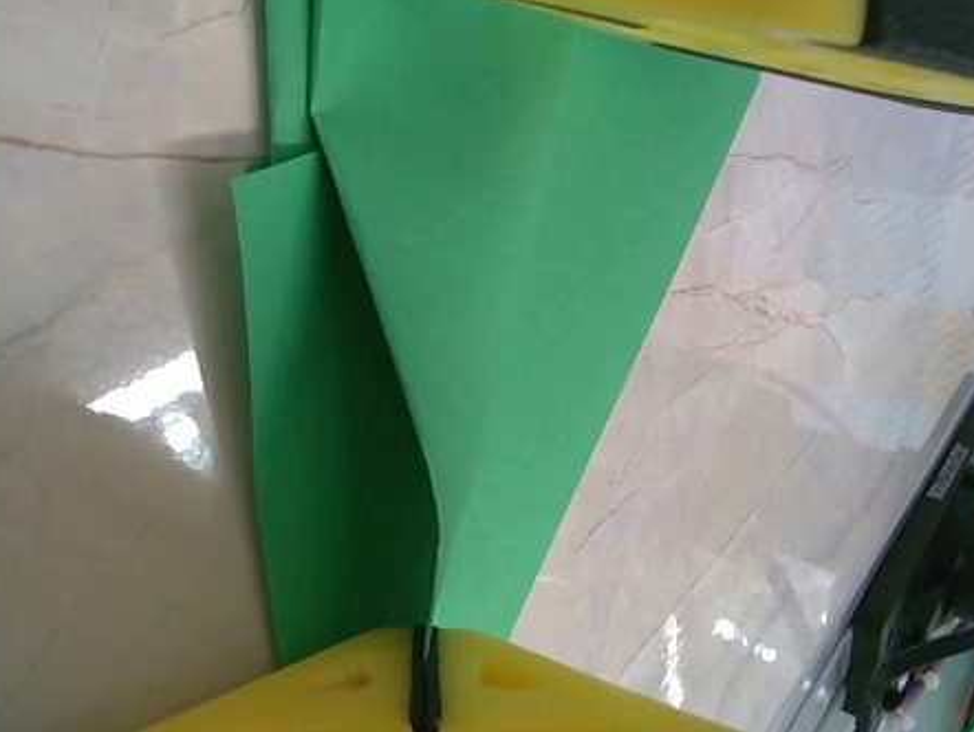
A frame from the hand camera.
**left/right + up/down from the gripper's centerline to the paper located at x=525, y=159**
right: 0.4 inches / up: 1.9 inches

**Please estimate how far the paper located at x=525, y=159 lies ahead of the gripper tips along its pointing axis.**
approximately 1.0 inches

